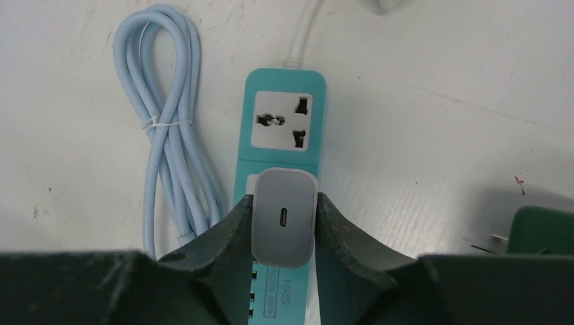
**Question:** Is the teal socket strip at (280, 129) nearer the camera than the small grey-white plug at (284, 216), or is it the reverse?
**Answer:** the small grey-white plug

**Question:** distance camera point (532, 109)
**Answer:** 16.9 centimeters

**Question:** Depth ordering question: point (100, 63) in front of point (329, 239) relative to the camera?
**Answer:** no

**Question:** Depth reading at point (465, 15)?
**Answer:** 17.9 centimeters

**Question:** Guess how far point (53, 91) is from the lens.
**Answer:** 24.1 centimeters

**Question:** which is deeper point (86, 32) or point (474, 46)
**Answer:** point (86, 32)

